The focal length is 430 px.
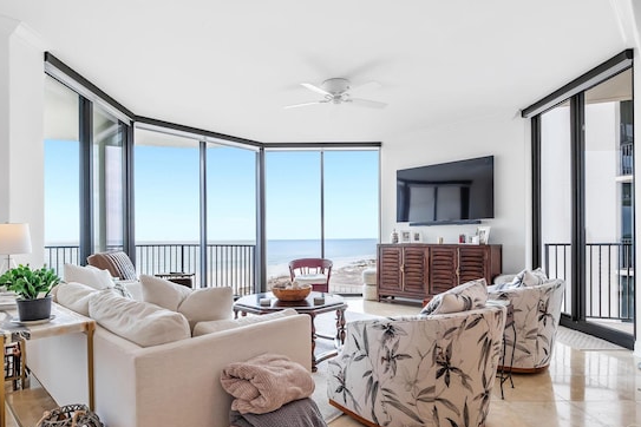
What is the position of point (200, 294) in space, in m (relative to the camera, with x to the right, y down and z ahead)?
(-0.62, 0.42, 2.17)

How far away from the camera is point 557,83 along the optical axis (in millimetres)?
4620

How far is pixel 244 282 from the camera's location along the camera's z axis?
766cm

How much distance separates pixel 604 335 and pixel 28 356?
5.09 metres

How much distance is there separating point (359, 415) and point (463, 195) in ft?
14.5

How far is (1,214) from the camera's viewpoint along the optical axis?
120 inches

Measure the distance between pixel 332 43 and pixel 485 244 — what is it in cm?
362

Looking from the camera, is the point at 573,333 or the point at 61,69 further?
the point at 573,333

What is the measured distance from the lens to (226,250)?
25.3ft

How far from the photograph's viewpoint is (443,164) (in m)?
6.50

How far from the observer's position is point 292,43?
11.3 feet

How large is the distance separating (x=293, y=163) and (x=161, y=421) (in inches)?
313

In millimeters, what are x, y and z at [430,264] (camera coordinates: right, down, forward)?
(1573, 739, 6177)

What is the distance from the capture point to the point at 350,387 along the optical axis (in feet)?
8.18

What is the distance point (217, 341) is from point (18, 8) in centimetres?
274

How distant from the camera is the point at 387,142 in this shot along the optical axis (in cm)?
729

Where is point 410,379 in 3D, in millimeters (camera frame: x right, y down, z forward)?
(447, 831, 2148)

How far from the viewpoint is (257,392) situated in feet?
5.83

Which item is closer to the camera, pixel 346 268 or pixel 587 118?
pixel 587 118

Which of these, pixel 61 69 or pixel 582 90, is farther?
pixel 582 90

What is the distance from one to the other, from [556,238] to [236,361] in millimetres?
4877

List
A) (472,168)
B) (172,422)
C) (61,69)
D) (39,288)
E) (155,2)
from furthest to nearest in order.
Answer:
(472,168) → (61,69) → (155,2) → (39,288) → (172,422)

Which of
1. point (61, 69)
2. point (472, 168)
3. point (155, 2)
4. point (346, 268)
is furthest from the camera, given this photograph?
point (346, 268)
